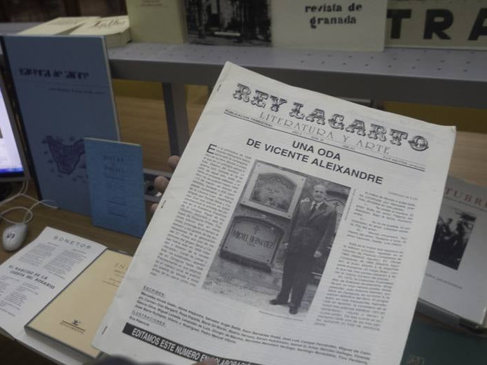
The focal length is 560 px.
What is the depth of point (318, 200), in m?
0.606
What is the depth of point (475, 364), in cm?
64.8
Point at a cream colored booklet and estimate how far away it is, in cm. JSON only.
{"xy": [31, 289], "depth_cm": 80.2}
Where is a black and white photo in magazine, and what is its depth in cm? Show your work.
Position in the image: (277, 240)
Edge pixels: (247, 301), (311, 176)
Span in the image = √((311 - 247)² + (301 - 176)²) = 140 px
True span ≈ 15.0 cm
Depth = focal length · true span / span in the image = 560 · 15.0 / 140 = 60.0 cm
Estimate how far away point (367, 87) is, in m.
0.641
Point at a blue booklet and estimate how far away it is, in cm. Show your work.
Position in the image: (62, 108)
Edge pixels: (55, 37), (71, 209)
Span in the image = √((71 - 55)² + (209 - 37)²) = 173 px
True span ≈ 28.0 cm
Depth = focal length · true span / span in the image = 560 · 28.0 / 173 = 90.6 cm
